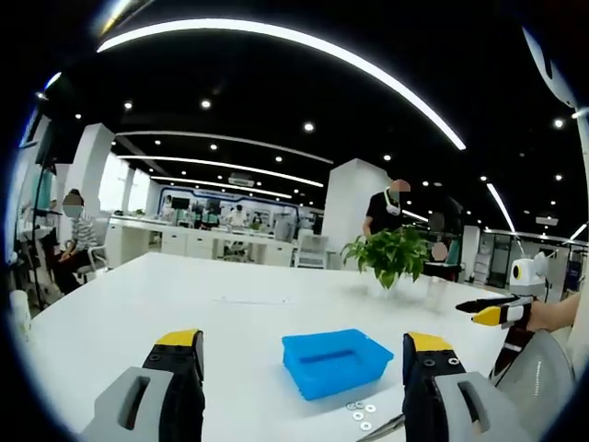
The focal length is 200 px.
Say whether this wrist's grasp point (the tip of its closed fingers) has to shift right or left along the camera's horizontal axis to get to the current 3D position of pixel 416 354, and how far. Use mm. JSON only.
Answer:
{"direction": "right", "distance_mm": 51}

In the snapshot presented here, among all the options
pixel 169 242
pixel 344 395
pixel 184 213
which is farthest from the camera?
pixel 184 213

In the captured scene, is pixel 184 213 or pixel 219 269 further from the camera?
pixel 184 213

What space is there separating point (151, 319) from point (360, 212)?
3.141 metres

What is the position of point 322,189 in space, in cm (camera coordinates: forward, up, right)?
(514.0, 137.1, 46.9)

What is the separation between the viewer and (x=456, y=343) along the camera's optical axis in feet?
1.188

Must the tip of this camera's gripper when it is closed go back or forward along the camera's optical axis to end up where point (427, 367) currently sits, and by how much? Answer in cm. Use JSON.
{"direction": "back", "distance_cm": 5.7}

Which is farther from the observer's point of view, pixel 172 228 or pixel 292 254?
pixel 292 254

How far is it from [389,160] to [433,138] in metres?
1.047

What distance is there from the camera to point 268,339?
1.229 feet

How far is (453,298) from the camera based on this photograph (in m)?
0.812

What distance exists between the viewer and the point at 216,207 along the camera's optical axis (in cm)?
499.3

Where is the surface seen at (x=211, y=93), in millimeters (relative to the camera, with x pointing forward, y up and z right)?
(1939, 2087, -1343)

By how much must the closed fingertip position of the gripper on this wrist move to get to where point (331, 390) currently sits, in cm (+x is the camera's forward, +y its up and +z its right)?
(10.8, -16.6, 3.6)

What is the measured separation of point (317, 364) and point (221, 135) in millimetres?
3962

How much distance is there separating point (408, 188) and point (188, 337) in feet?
6.494

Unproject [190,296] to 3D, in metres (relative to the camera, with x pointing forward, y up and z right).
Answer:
(0.493, -0.169, -0.347)

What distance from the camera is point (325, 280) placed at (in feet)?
3.272

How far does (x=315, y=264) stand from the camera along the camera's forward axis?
9.815 feet

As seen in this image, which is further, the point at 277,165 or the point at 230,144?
the point at 277,165

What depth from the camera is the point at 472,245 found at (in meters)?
3.810

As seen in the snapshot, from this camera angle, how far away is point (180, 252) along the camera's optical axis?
7.392 ft

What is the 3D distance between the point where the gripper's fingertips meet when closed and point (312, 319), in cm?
43.5

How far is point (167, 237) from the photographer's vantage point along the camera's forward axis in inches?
85.30

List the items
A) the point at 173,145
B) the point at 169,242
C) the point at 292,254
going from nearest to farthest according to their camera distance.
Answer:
the point at 169,242 → the point at 292,254 → the point at 173,145

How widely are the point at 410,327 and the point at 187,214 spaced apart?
5614mm

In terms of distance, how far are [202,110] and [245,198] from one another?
3142mm
